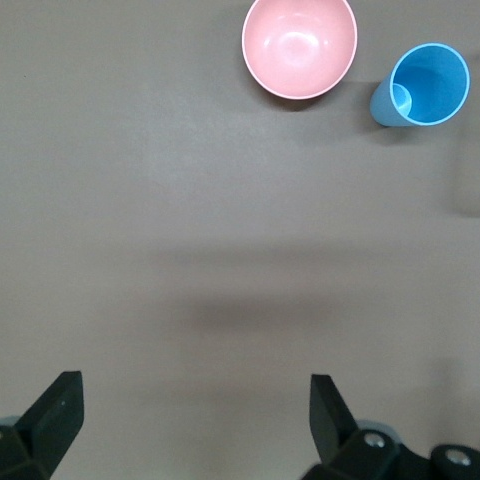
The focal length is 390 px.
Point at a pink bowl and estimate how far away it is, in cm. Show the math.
Location: (299, 42)
Endpoints: (243, 50), (355, 50)
Size in pixels = 355 − 243 = 112 px
Physical size ≈ 13.3 cm
Distance from the camera = focal length × physical size ÷ size in pixels = 390 × 13.3 ÷ 112 = 46.3 cm
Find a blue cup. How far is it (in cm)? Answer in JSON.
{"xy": [424, 90], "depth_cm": 47.2}
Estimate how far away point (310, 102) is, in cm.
51.2
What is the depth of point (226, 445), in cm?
59.3
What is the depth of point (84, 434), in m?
0.597
